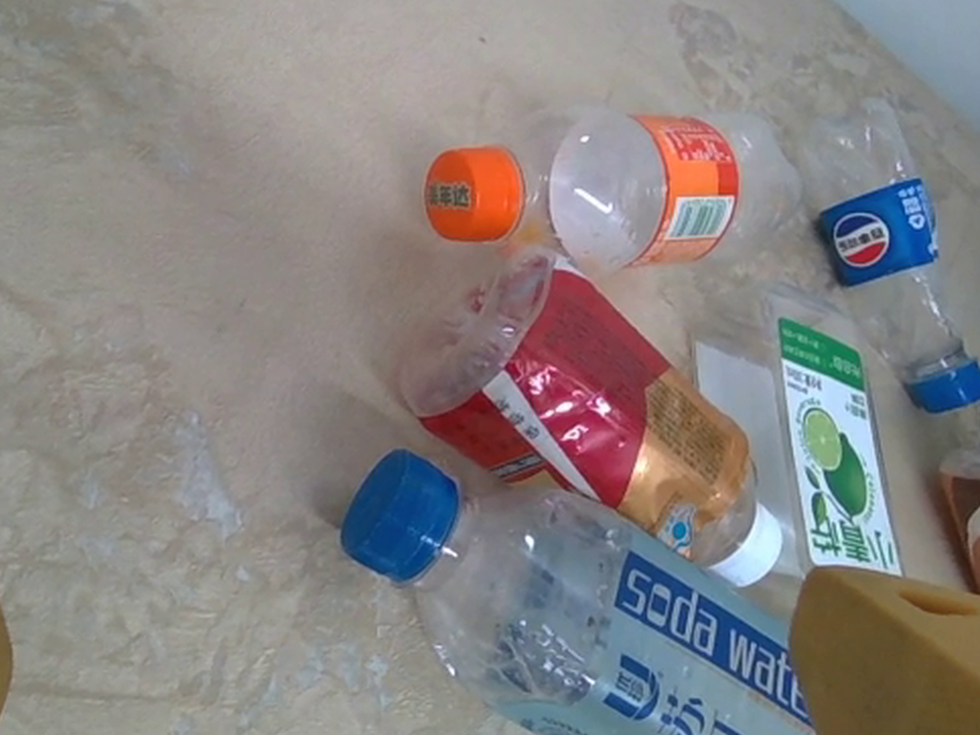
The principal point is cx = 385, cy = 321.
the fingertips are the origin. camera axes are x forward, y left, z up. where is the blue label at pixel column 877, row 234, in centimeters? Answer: (28.6, -23.8, 7.7)
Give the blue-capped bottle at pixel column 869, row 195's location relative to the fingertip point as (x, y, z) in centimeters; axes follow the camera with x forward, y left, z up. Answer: (28.8, -23.5, 9.6)
